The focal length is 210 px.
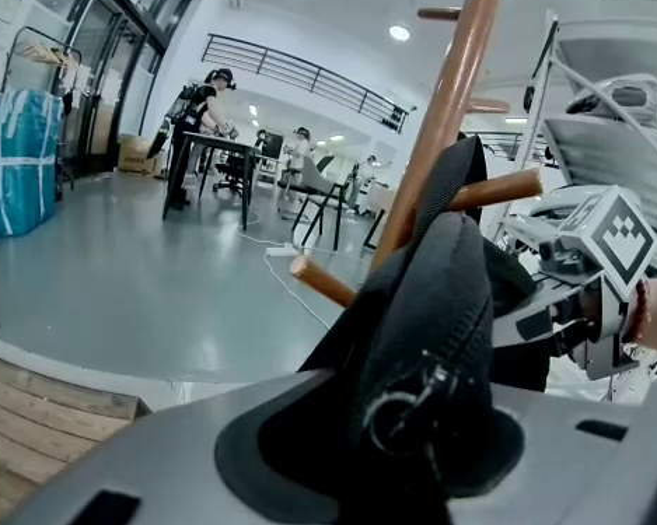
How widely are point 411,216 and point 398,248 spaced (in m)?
0.03

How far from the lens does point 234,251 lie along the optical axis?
144.9cm

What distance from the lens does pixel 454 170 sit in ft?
0.40

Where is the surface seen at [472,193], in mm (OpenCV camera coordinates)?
(96, -48, 118)

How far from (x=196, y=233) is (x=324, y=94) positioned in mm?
5253

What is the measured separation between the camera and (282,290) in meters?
1.16

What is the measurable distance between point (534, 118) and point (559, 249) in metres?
0.72

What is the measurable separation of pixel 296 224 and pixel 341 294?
2194 mm

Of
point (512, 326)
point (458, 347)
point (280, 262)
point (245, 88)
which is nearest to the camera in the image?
point (458, 347)

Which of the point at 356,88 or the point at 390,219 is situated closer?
the point at 390,219

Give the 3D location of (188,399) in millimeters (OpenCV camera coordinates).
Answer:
(-416, 387, 503)

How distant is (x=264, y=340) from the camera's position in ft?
2.61

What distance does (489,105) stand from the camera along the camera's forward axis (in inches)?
5.62

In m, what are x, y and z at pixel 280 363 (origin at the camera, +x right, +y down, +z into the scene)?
(-0.178, 0.360, 0.719)

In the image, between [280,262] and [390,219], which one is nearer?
[390,219]

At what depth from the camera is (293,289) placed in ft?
3.92

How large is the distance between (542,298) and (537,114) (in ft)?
2.62

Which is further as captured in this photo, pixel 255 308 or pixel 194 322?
pixel 255 308

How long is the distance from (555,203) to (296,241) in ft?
6.08

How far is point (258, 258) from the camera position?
144.8 cm

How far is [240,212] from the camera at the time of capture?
7.858 ft

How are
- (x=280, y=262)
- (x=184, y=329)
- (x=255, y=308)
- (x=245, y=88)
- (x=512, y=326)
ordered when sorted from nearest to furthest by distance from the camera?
(x=512, y=326) < (x=184, y=329) < (x=255, y=308) < (x=280, y=262) < (x=245, y=88)

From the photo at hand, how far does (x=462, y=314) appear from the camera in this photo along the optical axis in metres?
0.06
